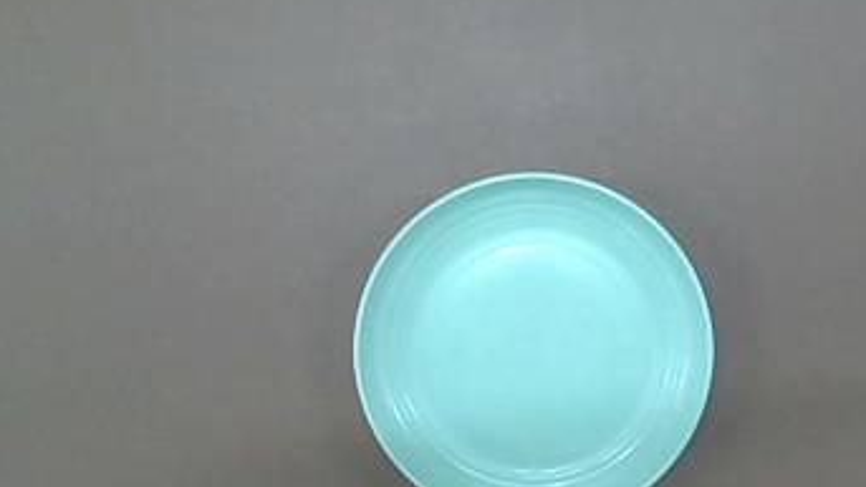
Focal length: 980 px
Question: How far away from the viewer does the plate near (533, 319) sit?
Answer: approximately 558 mm

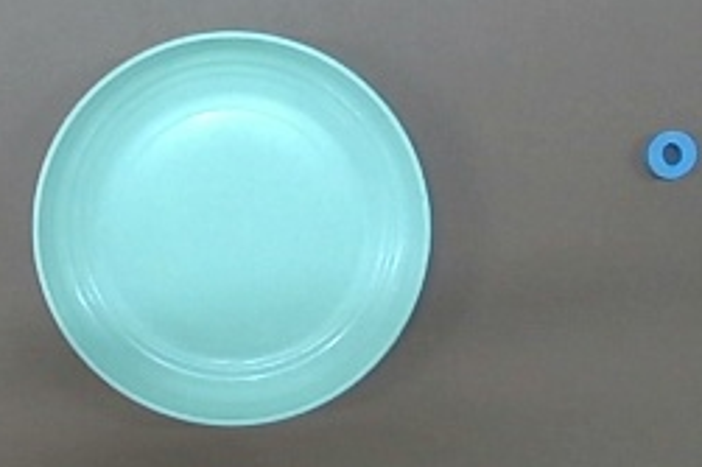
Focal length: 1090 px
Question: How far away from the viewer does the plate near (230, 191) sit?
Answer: approximately 559 mm

